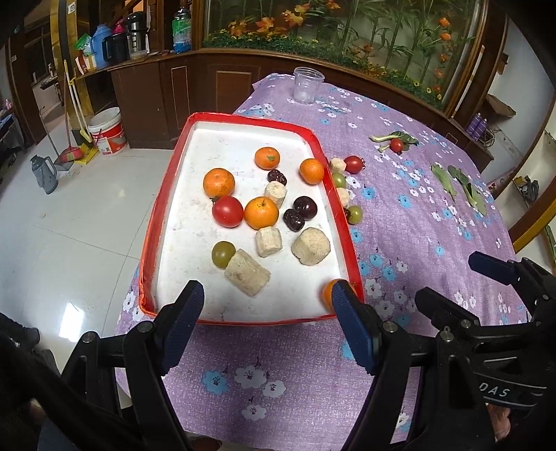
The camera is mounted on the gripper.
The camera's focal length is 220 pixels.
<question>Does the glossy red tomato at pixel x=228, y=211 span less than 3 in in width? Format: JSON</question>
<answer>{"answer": true}</answer>
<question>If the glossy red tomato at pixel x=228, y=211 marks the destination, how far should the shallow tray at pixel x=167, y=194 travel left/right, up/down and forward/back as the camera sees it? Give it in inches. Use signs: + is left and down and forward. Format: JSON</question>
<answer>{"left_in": -2.9, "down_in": 0.8, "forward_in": -0.3}</answer>
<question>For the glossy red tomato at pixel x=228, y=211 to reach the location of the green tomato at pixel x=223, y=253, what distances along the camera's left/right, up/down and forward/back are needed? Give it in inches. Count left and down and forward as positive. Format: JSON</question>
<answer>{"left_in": 0.0, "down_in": 1.6, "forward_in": -0.9}</answer>
